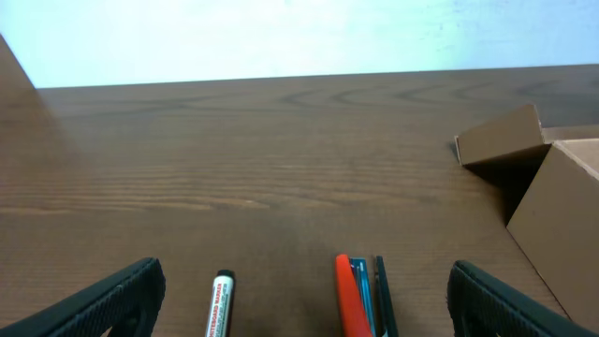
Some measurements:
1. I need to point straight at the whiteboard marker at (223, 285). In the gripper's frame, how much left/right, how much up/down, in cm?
6 cm left; 12 cm down.
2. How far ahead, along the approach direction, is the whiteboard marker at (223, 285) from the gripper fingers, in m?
0.11 m.
